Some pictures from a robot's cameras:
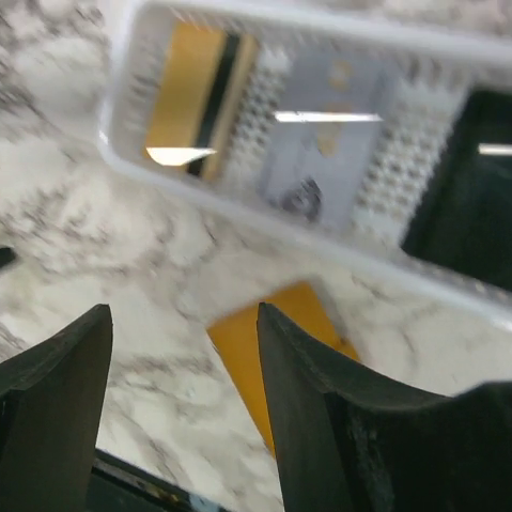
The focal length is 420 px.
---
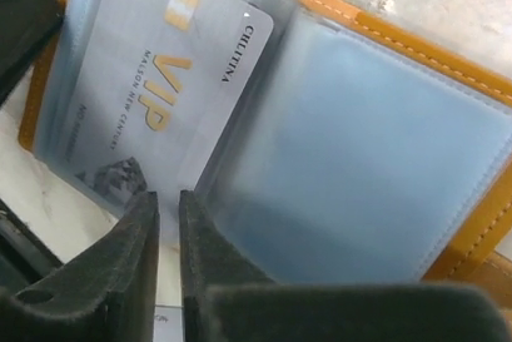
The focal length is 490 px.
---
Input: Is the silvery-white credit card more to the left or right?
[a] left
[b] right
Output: [a] left
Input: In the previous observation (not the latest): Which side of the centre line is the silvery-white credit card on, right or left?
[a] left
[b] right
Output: [b] right
